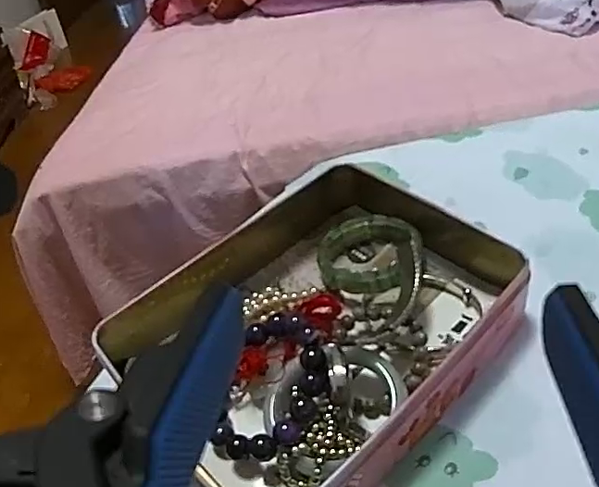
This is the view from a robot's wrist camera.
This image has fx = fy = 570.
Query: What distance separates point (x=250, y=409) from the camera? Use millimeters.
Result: about 292 mm
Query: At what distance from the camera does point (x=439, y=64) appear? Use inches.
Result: about 32.9 in
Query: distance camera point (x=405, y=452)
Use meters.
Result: about 0.258 m
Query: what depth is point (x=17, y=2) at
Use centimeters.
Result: about 269.2 cm
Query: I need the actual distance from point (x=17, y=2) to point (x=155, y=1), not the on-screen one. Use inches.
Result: about 80.0 in
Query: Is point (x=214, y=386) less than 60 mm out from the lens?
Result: no
